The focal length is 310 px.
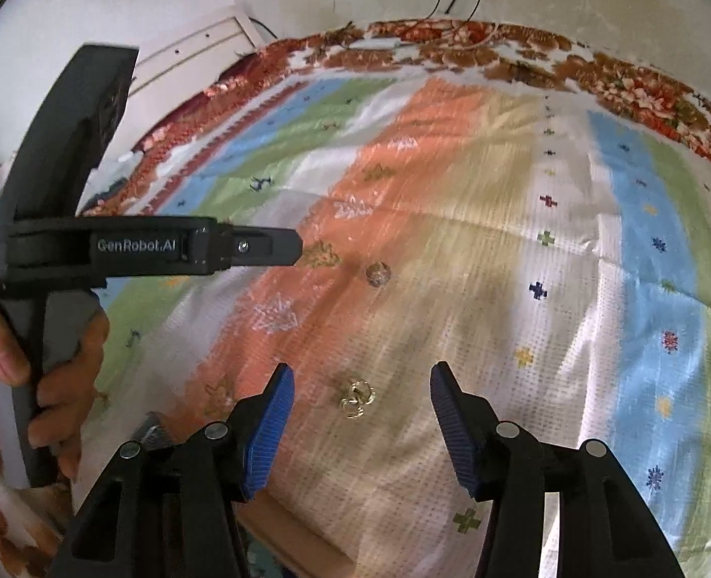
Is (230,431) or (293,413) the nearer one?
(230,431)

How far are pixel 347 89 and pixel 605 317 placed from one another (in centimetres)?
59.4

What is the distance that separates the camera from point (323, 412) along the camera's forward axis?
201mm

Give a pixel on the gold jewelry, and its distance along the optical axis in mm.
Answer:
[356,397], 203 mm

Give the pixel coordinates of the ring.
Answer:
(377, 273)

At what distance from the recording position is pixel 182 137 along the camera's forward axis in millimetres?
593

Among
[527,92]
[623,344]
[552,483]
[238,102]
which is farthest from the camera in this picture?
[238,102]

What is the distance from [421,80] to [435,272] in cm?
47.8

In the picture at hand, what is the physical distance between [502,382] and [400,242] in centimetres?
14.9

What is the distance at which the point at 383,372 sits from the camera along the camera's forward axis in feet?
0.689

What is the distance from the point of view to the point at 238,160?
441mm

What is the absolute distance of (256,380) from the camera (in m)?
0.223

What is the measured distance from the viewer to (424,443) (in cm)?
17.5

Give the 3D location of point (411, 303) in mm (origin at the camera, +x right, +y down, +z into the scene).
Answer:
(43, 11, 237)

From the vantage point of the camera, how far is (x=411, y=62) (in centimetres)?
60.2

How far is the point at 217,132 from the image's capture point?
55.7cm

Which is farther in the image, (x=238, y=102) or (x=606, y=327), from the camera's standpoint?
(x=238, y=102)

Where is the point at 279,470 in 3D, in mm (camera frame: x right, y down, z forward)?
(-52, 121, 180)

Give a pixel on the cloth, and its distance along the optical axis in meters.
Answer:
(545, 294), 0.214 meters

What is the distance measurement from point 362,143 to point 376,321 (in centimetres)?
27.3
